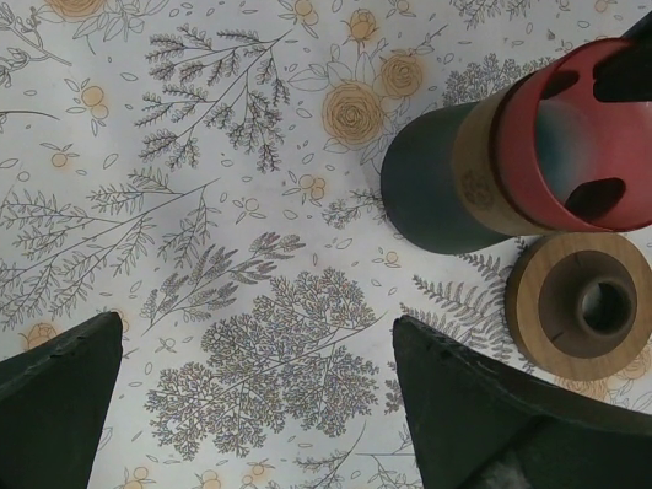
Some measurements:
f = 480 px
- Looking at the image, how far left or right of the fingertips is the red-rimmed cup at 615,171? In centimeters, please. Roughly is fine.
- 15 cm to the right, approximately.
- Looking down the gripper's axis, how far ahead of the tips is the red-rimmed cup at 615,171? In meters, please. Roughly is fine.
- Something like 0.08 m.
